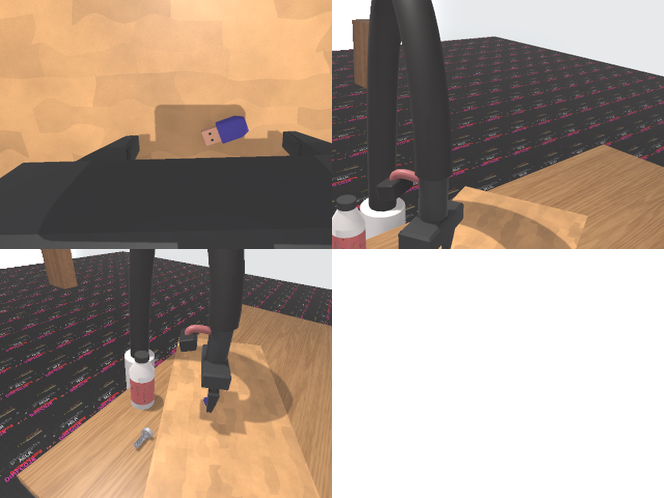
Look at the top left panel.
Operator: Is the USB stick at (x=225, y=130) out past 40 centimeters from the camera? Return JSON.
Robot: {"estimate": false}
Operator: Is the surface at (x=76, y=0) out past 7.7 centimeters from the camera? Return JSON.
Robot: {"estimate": true}
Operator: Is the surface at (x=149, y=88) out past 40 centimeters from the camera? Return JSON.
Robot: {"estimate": false}
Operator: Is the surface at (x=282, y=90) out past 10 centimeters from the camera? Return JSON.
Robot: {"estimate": true}
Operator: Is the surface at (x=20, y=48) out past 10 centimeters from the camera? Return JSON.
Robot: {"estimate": true}
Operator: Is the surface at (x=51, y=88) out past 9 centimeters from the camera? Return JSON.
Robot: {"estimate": true}
